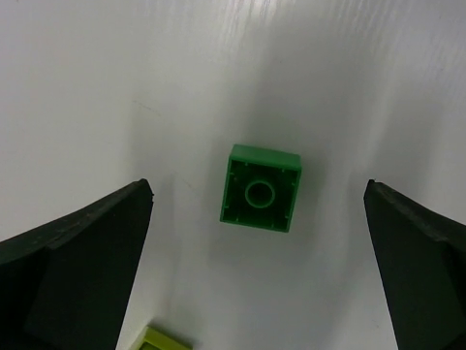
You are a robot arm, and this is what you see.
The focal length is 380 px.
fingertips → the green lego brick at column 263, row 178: 0.7 inches
